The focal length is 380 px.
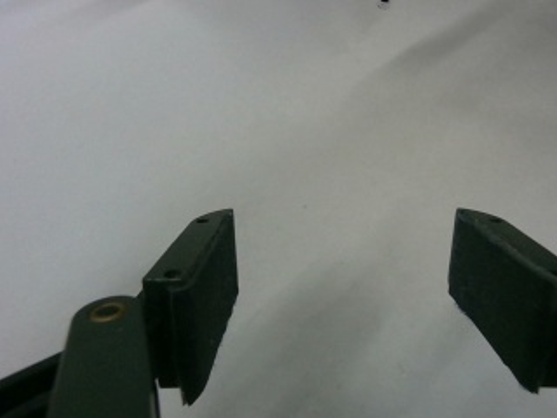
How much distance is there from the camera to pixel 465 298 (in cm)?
9.0

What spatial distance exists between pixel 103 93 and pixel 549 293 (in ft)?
0.654

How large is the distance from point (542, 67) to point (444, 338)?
0.158 m

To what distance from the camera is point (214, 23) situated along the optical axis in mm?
218

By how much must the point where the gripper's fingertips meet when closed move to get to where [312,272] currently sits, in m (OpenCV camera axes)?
(-0.008, 0.016, 0.025)

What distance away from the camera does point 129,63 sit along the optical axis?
0.666 ft

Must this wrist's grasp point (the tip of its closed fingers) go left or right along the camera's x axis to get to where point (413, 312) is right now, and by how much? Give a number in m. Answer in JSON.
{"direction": "right", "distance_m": 0.026}

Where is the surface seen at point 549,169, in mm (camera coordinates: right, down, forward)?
(117, -17, 153)

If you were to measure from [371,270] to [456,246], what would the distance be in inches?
1.80

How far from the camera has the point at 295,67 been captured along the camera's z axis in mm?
194

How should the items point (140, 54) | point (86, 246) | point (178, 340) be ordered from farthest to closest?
point (140, 54) > point (86, 246) > point (178, 340)

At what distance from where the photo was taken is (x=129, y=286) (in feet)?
0.458

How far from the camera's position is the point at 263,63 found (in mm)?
197

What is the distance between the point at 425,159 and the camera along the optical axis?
15.9cm

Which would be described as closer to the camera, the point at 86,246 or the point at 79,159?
the point at 86,246

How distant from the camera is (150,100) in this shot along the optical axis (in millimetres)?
188

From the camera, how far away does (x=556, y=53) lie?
190 millimetres

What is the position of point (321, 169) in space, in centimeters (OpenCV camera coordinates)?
(1.8, -1.7, 16.0)

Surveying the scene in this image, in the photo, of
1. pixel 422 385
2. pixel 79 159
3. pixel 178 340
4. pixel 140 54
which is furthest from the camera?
pixel 140 54

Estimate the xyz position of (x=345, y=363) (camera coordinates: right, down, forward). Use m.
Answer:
(0.022, 0.050, 0.120)

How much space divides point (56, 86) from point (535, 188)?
228 mm

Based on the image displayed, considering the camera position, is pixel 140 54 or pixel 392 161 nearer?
pixel 392 161

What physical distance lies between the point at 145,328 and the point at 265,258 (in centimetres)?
7.4

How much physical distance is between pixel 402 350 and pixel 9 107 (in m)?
0.205

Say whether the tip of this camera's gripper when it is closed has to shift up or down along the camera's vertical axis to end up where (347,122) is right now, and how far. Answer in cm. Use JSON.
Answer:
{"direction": "up", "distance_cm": 4.7}

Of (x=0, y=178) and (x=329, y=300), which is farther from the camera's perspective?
(x=0, y=178)

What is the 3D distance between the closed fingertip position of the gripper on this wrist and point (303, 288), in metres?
0.032
